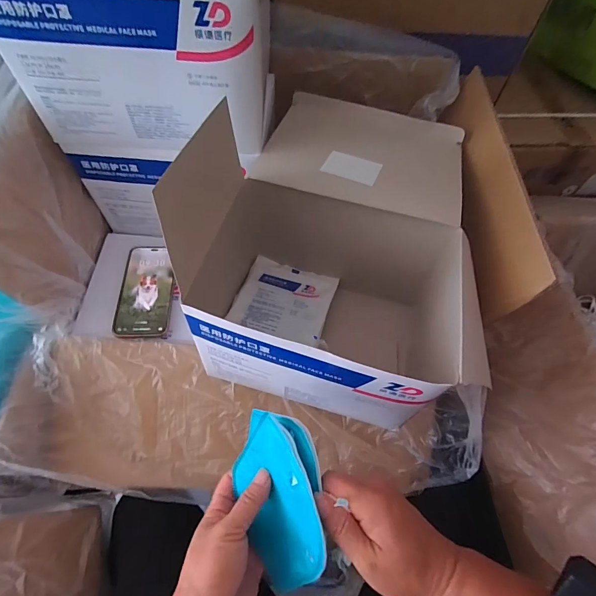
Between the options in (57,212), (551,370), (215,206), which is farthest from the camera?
(551,370)

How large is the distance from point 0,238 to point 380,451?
0.54 meters

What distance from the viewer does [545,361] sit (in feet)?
1.84

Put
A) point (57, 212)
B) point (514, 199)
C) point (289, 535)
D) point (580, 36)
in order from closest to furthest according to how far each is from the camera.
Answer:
point (289, 535) → point (514, 199) → point (57, 212) → point (580, 36)

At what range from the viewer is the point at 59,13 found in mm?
333

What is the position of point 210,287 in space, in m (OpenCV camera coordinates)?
(-0.099, -0.011, 0.410)

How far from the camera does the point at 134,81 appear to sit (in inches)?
15.22

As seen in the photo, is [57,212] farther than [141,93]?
Yes

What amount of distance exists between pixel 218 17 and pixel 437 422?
1.798 ft

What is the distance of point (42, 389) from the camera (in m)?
0.46

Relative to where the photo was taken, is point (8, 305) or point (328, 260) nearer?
point (8, 305)

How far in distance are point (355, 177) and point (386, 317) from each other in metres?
0.20

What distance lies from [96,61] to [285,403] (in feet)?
1.49

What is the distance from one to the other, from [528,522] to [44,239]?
74.6 cm

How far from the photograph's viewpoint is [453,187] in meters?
0.45

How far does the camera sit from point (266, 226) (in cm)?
51.9

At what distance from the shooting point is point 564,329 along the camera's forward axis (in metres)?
0.56

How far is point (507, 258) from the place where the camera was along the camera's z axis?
1.378 ft

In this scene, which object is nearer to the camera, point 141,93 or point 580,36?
point 141,93

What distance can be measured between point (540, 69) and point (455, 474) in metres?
1.00

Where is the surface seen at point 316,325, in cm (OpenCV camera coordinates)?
(2.5, 3.8, 49.7)

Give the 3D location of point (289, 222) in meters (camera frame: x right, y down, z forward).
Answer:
(-0.012, -0.107, 0.513)

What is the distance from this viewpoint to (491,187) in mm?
460
